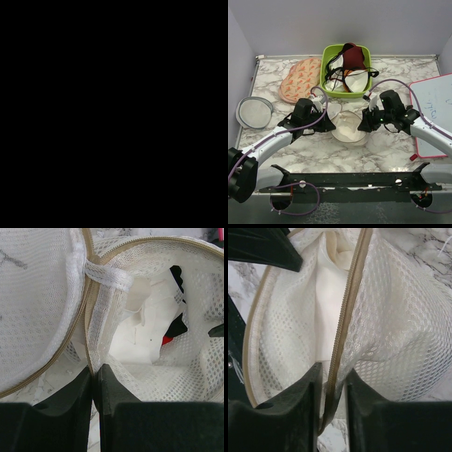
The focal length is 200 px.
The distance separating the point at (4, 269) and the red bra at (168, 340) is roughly 18.1 cm.
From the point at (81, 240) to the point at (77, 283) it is 2.6 cm.
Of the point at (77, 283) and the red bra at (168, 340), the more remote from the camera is the red bra at (168, 340).
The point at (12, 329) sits 14.5 cm from the camera.
